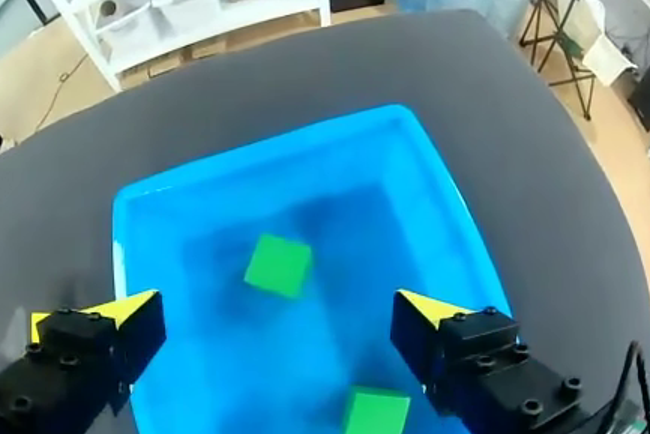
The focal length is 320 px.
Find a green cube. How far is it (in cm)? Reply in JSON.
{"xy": [281, 262], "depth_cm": 16.7}
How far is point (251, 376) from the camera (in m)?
0.167
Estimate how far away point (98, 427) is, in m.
0.156
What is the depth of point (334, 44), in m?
0.294
